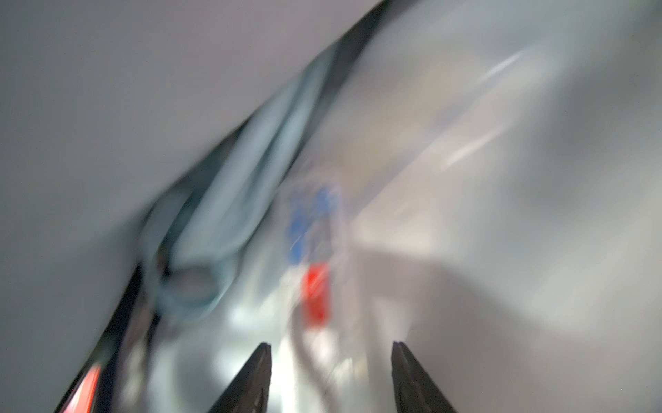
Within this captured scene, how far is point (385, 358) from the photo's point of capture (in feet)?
0.387

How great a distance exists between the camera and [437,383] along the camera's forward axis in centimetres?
11.6

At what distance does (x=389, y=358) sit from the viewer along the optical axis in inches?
4.65

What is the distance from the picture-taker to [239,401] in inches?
2.38

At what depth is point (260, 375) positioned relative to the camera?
2.84 inches

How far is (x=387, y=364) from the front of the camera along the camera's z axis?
0.389ft

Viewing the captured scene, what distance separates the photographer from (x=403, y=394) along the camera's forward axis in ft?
0.255

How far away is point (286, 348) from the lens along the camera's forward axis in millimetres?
125

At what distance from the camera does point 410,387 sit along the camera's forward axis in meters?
0.071
